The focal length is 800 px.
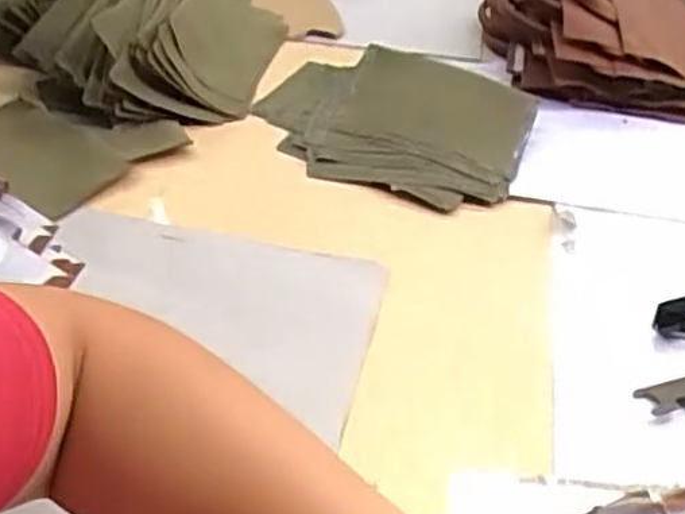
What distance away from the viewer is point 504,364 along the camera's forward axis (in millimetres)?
601

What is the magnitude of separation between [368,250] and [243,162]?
0.18 meters

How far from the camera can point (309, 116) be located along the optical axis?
0.84 metres

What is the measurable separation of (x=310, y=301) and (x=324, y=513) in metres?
0.40

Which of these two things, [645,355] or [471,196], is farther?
[471,196]

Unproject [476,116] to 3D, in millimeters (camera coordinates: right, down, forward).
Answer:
(134, -140, 785)

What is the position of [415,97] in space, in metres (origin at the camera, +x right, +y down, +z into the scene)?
(0.075, -0.161, 0.800)

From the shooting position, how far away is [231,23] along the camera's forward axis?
100.8 cm

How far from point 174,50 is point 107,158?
0.477 feet

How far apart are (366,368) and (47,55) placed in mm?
485

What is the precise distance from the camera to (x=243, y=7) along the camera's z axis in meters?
1.00

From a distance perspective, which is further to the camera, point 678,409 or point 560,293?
point 560,293

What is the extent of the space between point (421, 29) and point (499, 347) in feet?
2.23

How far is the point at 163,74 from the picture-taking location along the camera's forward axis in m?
0.84

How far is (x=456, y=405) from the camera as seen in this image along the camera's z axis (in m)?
0.59

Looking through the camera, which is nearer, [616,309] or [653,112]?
[616,309]

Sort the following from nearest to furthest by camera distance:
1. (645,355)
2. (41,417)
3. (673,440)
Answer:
1. (41,417)
2. (673,440)
3. (645,355)

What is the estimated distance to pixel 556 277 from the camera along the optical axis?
25.99 inches

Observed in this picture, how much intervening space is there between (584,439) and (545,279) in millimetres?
155

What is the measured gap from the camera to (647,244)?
67.2 centimetres

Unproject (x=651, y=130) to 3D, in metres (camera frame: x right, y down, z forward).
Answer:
(0.335, -0.137, 0.836)

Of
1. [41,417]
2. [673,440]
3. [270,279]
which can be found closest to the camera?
[41,417]

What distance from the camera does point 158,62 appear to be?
32.96 inches
